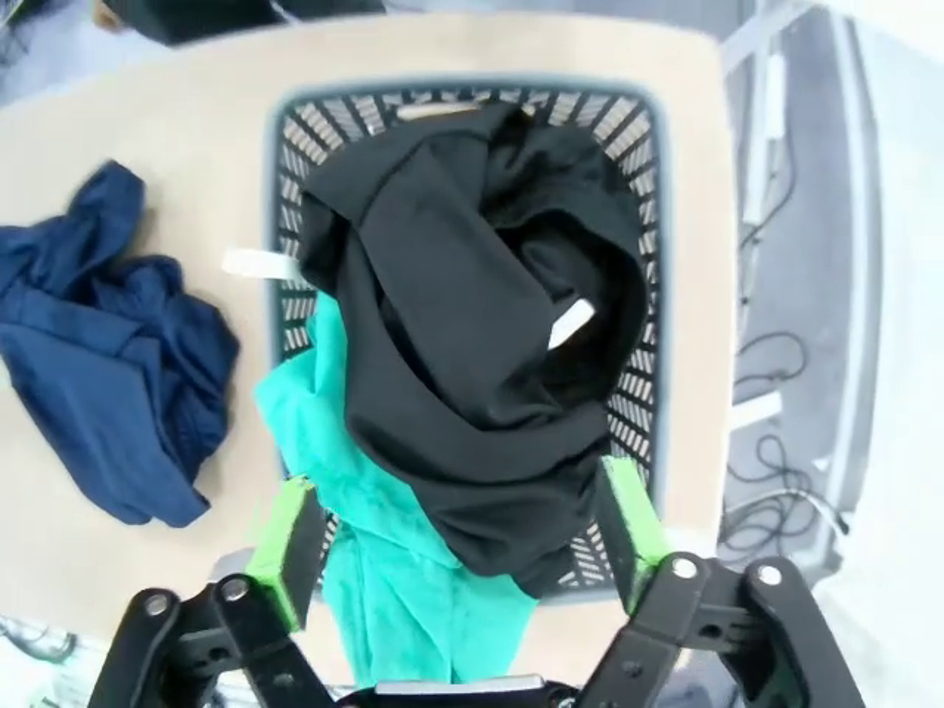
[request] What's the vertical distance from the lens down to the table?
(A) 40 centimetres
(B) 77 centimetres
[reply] A
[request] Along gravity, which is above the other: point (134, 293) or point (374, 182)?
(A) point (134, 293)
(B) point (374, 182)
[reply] B
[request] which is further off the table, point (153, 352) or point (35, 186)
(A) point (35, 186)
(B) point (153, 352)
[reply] B
